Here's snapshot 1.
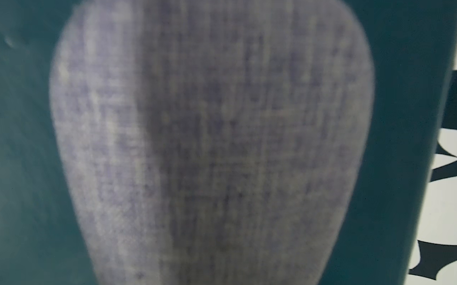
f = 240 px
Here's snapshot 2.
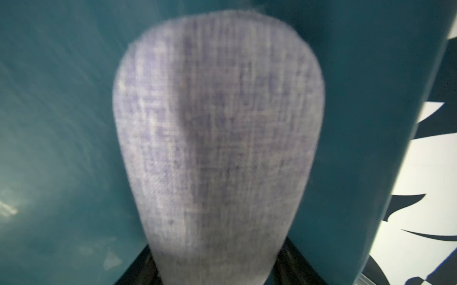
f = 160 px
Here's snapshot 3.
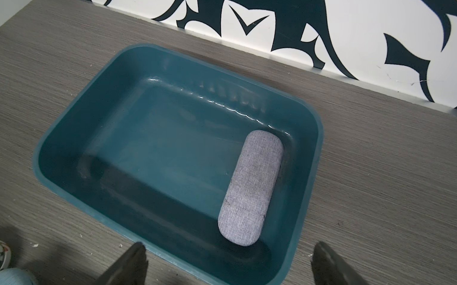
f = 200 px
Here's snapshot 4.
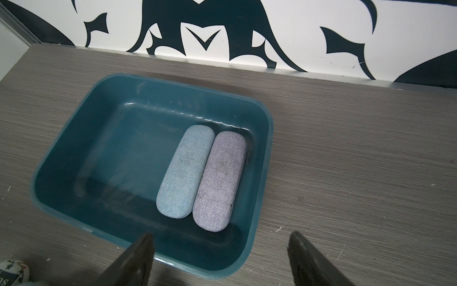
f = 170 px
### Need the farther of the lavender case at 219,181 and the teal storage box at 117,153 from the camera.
teal storage box

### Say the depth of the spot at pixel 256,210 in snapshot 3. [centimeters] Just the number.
26.0

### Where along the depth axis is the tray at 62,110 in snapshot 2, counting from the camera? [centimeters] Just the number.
5.2

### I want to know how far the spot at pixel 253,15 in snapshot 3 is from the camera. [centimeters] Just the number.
39.7

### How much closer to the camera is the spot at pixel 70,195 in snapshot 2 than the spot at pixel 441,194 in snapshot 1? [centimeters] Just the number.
21.0

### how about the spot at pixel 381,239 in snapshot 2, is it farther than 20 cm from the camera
Yes.

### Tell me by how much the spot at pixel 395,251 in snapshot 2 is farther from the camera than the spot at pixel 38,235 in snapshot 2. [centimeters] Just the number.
24.0

